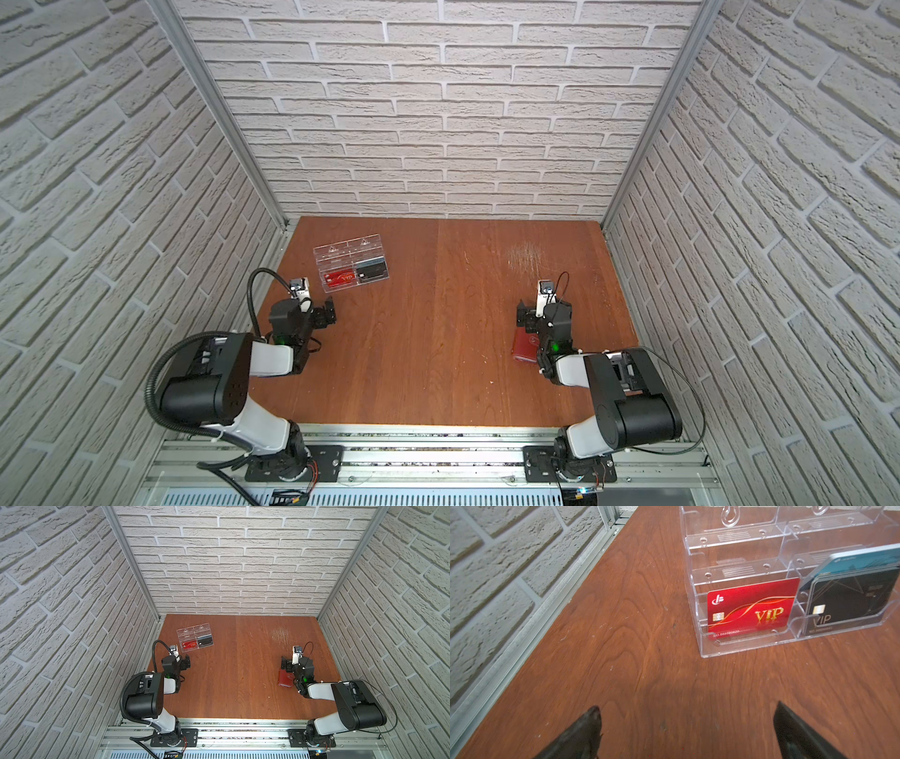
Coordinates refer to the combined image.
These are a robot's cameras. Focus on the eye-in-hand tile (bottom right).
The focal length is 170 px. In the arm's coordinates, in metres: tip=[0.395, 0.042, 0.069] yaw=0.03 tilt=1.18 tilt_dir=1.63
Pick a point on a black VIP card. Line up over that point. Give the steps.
Black VIP card: pixel (853, 596)
Spot straight below the gripper: (691, 733)
Gap right in the picture ≈ 0.155 m
Gap up in the picture ≈ 0.091 m
Picture right, in the arm's axes = (cos(yaw), sin(yaw)) = (cos(0.03), sin(0.03)) = (1.000, 0.030)
Picture up, in the arm's axes = (-sin(yaw), cos(yaw)) = (-0.030, 1.000)
Move = gap right × picture right + gap up × picture up = 0.155 × (1.000, 0.030) + 0.091 × (-0.030, 1.000) = (0.152, 0.096) m
New position = tip + move = (0.395, 0.042) + (0.152, 0.096) = (0.547, 0.138) m
Length of the move = √(0.152² + 0.096²) = 0.180 m
Lined up already (within 0.02 m)? 0.180 ≥ 0.02, so no
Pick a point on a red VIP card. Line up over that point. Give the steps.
Red VIP card: pixel (750, 608)
Spot straight below the gripper: (691, 733)
Gap right in the picture ≈ 0.060 m
Gap up in the picture ≈ 0.086 m
Picture right, in the arm's axes = (cos(yaw), sin(yaw)) = (cos(0.03), sin(0.03)) = (1.000, 0.030)
Picture up, in the arm's axes = (-sin(yaw), cos(yaw)) = (-0.030, 1.000)
Move = gap right × picture right + gap up × picture up = 0.060 × (1.000, 0.030) + 0.086 × (-0.030, 1.000) = (0.057, 0.088) m
New position = tip + move = (0.395, 0.042) + (0.057, 0.088) = (0.452, 0.130) m
Length of the move = √(0.057² + 0.088²) = 0.105 m
Lined up already (within 0.02 m)? 0.105 ≥ 0.02, so no
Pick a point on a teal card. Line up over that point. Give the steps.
Teal card: pixel (869, 557)
Spot straight below the gripper: (691, 733)
Gap right in the picture ≈ 0.151 m
Gap up in the picture ≈ 0.101 m
Picture right, in the arm's axes = (cos(yaw), sin(yaw)) = (cos(0.03), sin(0.03)) = (1.000, 0.030)
Picture up, in the arm's axes = (-sin(yaw), cos(yaw)) = (-0.030, 1.000)
Move = gap right × picture right + gap up × picture up = 0.151 × (1.000, 0.030) + 0.101 × (-0.030, 1.000) = (0.148, 0.106) m
New position = tip + move = (0.395, 0.042) + (0.148, 0.106) = (0.543, 0.148) m
Length of the move = √(0.148² + 0.106²) = 0.182 m
Lined up already (within 0.02 m)? 0.182 ≥ 0.02, so no
